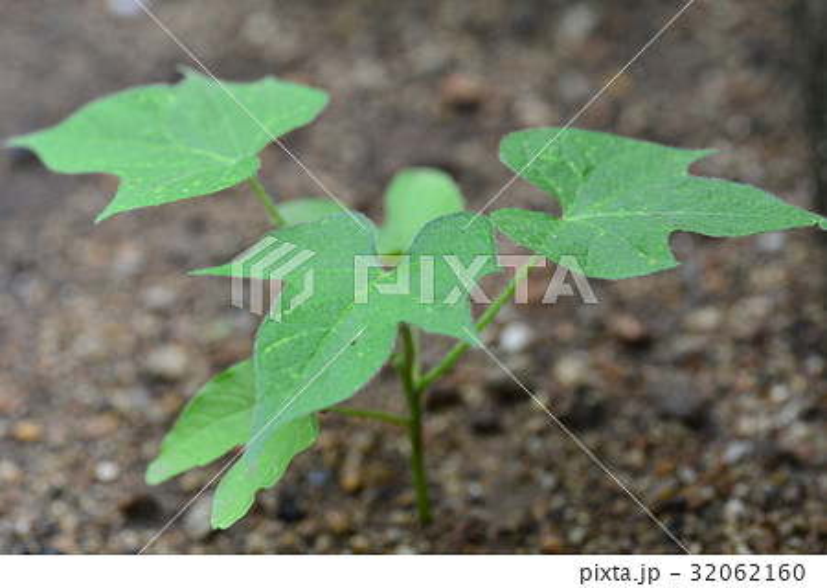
**Question:** What's the depth of the green leaf seen at <175, 136> in this frame?
A) 11in
B) 26in
C) 7in
D) 17in
**Answer:** A) 11in

**Question:** depth from camera for the small pebble seen at <677, 397>
A) 7in
B) 4in
C) 13in
**Answer:** C) 13in

**Question:** Between the plant stem seen at <414, 419> and the spot at <581, 335>, which is nearer the lens?
A) the spot at <581, 335>
B) the plant stem seen at <414, 419>
**Answer:** B) the plant stem seen at <414, 419>

**Question:** The plant stem seen at <414, 419> from the small pebble seen at <677, 397>, distance? [inches] A rough figure will do.
**Answer:** 3in

**Question:** Estimate how far from the lens the spot at <87, 434> is.
A) 13in
B) 18in
**Answer:** A) 13in

